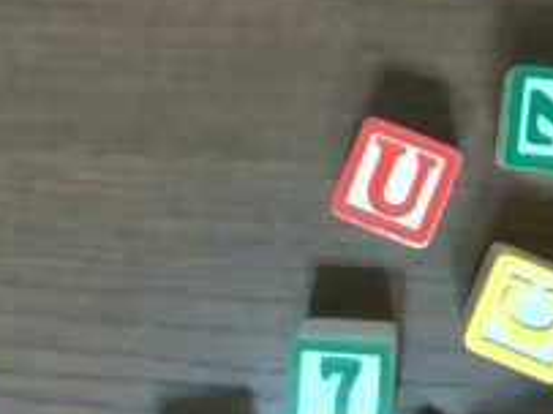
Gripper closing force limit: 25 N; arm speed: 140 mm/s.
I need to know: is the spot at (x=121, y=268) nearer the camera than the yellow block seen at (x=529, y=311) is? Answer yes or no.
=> No
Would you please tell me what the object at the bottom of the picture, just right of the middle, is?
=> A green-bordered block showing a 7
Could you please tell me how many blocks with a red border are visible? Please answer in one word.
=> One
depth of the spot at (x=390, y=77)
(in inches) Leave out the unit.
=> 11.1
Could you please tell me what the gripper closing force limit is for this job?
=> The gripper closing force limit is 25 N.
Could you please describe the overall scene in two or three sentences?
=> Several toy blocks with coloured borders and printed characters are spread out on a dark, wood-grained surface. Most of them are toward the right and bottom of the picture, and some are cut off by its edges. The left side of the surface is mostly empty.
